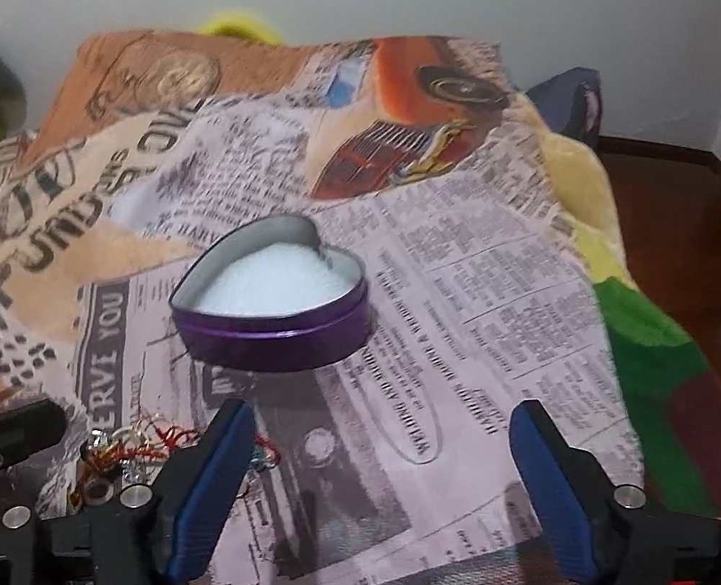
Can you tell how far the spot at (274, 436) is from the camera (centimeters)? The camera is 18.0 centimeters from the spot at (274, 436).
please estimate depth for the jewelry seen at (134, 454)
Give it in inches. The depth is 6.6 inches.
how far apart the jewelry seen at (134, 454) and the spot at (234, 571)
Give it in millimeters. Roughly 72 millimeters.
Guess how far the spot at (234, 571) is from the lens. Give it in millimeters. The spot at (234, 571) sits about 131 millimeters away.
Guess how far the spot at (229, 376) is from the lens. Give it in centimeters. 20.9 centimeters, roughly.
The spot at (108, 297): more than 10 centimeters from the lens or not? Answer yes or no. yes
